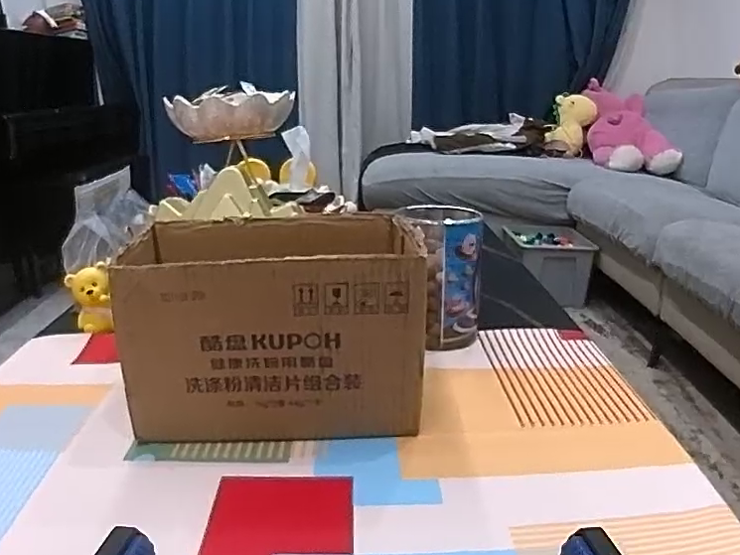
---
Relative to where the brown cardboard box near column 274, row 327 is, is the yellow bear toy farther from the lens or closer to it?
farther
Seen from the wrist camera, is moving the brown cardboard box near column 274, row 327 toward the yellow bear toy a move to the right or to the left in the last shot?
left
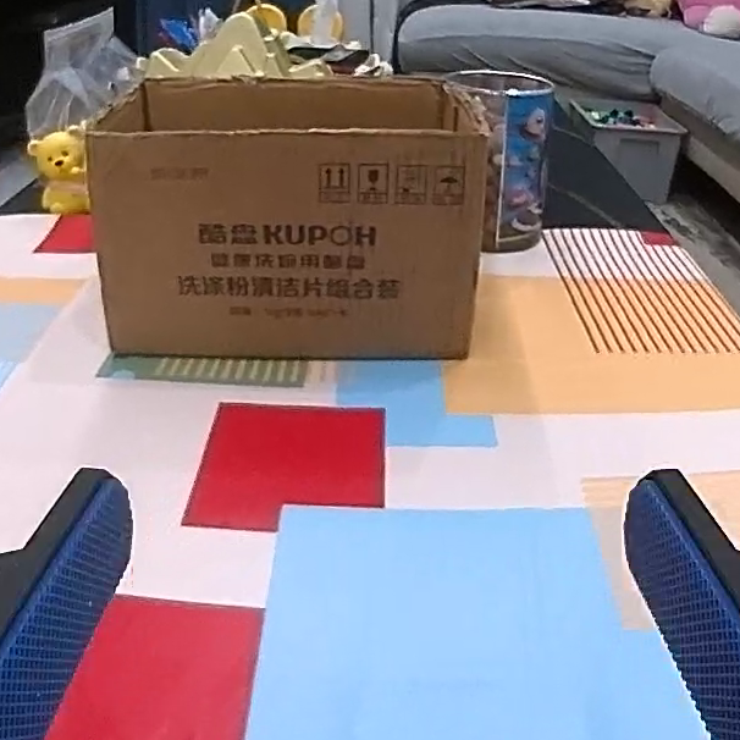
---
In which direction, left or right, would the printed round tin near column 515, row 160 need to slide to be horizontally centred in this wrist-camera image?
left
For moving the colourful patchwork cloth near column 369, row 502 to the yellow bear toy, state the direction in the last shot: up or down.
up
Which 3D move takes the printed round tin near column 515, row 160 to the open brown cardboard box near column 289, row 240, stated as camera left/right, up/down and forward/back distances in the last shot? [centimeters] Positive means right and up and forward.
[-16, -7, -17]
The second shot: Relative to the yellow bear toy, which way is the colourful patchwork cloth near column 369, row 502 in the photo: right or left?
right
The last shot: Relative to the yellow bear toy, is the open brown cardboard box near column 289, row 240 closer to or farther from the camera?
closer
